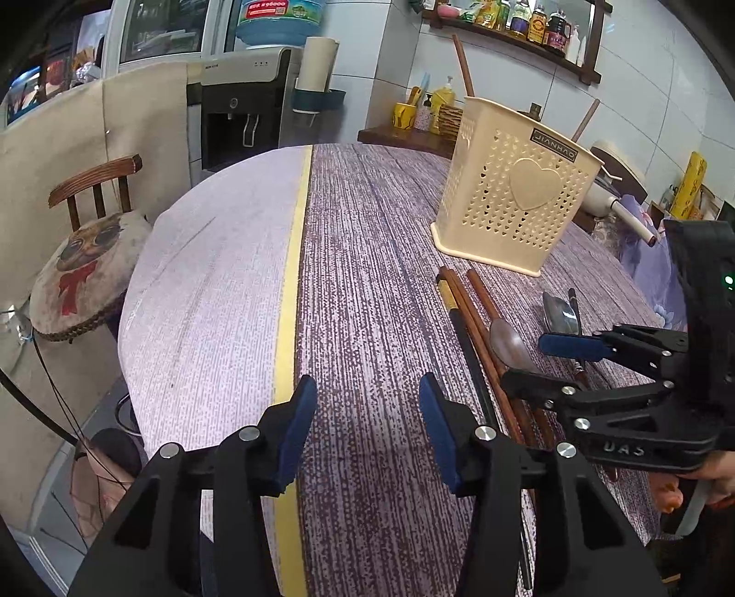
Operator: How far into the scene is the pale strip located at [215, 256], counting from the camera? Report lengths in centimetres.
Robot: about 20.7 cm
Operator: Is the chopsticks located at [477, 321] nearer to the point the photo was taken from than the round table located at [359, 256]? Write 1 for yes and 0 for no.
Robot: 1
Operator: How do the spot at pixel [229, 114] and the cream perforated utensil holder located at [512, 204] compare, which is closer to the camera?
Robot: the cream perforated utensil holder located at [512, 204]
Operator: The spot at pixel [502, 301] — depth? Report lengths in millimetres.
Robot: about 232 mm
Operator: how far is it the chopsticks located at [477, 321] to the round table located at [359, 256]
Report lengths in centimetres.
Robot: about 11.1 cm
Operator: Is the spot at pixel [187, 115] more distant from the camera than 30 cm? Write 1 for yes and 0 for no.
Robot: 1
